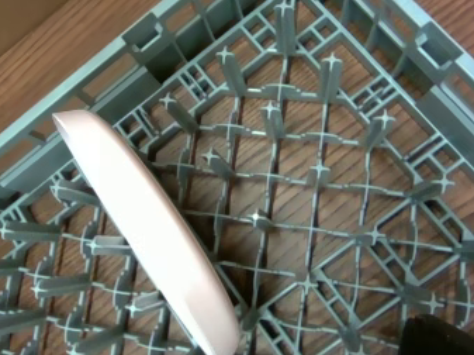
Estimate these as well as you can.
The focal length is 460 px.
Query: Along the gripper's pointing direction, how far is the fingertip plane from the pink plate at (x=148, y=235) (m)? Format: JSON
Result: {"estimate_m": 0.100}
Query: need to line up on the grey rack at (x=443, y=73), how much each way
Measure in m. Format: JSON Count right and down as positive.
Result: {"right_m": 0.167, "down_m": -0.005}
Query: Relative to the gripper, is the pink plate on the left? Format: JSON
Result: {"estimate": true}
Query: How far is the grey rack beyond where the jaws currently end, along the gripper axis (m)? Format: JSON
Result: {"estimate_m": 0.225}
